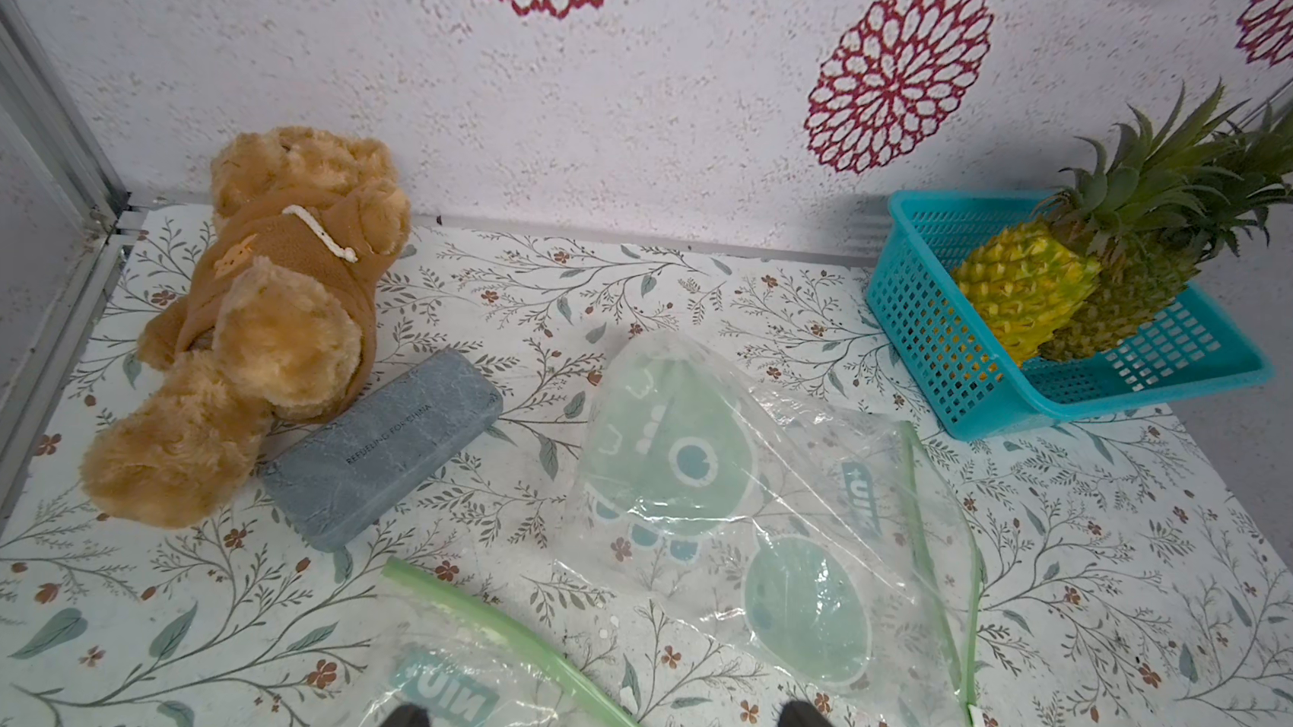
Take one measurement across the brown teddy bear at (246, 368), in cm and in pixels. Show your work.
True size ≈ 30.8 cm
Edges: (178, 526), (347, 138)
Size in pixels = √((347 − 178)² + (526 − 138)²) = 423 px
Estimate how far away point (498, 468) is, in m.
0.404
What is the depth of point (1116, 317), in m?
0.543
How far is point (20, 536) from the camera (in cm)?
32.2
